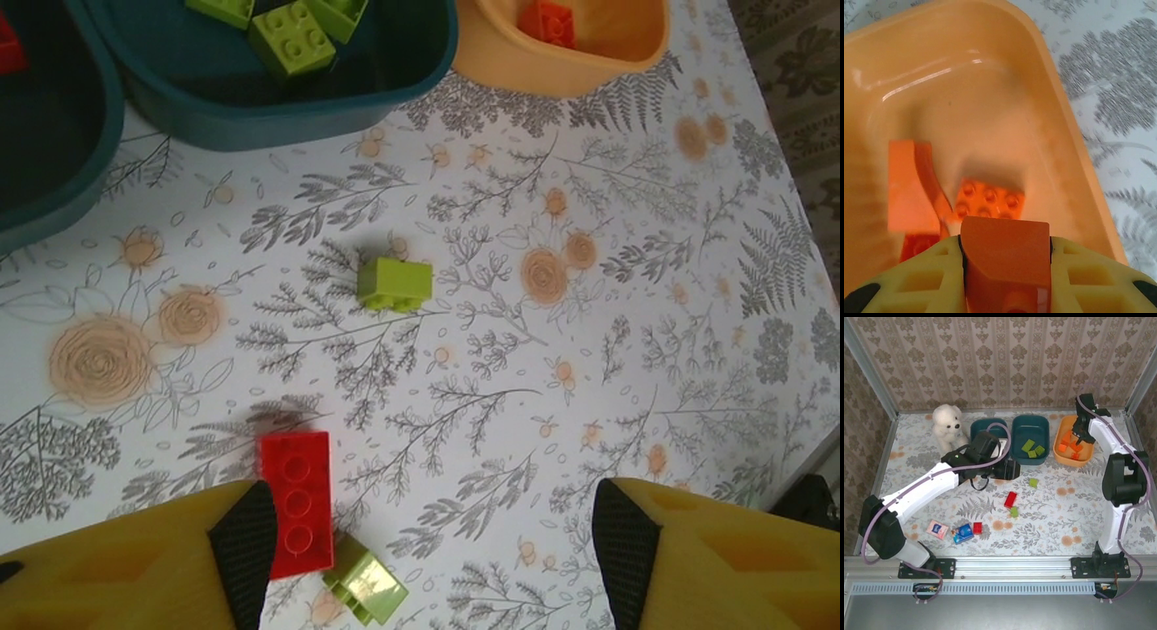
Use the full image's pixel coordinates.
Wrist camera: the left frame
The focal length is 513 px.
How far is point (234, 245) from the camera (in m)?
0.260
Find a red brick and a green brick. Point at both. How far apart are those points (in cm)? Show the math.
Red brick: at (295, 499), depth ≈ 23.7 cm
Green brick: at (370, 583), depth ≈ 23.8 cm
Gap in the image plane ≈ 5.3 cm
Depth gap = 23.8 - 23.7 = 0.1 cm
Straight-line distance = sqrt(gap in the image plane^2 + depth gap^2) = sqrt(5.3^2 + 0.1^2) = 5.3 cm
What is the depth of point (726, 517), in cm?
7.2
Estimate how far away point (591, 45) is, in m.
0.384
